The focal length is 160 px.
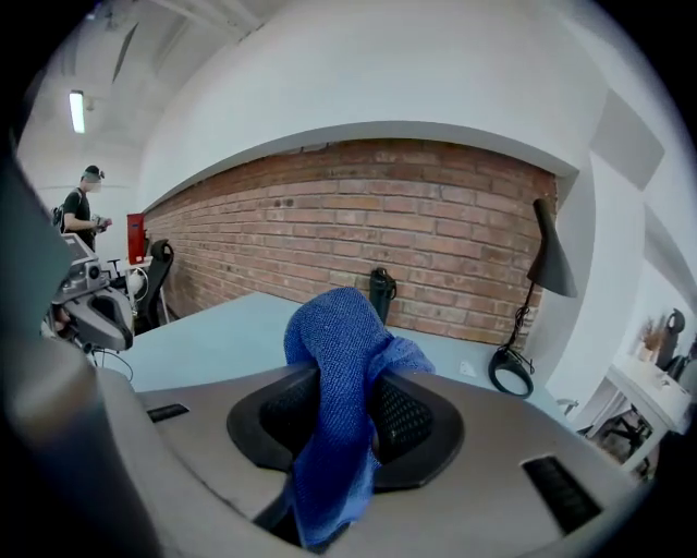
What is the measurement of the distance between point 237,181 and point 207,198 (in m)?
0.388

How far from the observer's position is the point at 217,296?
99.0 centimetres

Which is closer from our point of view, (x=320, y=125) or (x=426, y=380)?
(x=426, y=380)

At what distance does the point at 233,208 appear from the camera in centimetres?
80.4

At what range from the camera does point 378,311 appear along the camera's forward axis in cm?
55.0

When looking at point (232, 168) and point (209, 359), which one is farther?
point (232, 168)

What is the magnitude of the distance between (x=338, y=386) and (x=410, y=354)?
0.149 feet

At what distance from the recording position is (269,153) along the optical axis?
23.41 inches

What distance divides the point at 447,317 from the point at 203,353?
0.777 m

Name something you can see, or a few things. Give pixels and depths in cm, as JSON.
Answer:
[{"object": "cloth", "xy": [338, 360], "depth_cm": 8.1}]

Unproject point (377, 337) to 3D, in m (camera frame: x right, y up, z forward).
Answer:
(0.018, -0.036, 0.095)

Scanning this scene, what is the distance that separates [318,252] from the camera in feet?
2.176

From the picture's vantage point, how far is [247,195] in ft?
2.468

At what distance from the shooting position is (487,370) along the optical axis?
0.361 meters

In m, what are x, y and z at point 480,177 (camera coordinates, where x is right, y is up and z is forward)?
(0.451, 0.342, 0.417)

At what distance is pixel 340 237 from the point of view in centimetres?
62.1

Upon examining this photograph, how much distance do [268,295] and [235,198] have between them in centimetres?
59.8

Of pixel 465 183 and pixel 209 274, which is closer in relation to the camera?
pixel 465 183
